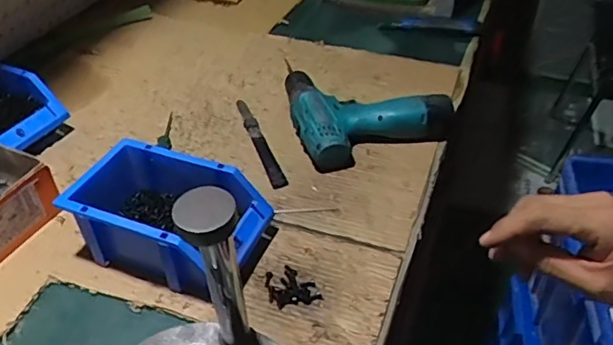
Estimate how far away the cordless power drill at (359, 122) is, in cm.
72.7
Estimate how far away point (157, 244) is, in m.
0.496
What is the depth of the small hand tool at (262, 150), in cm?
69.1
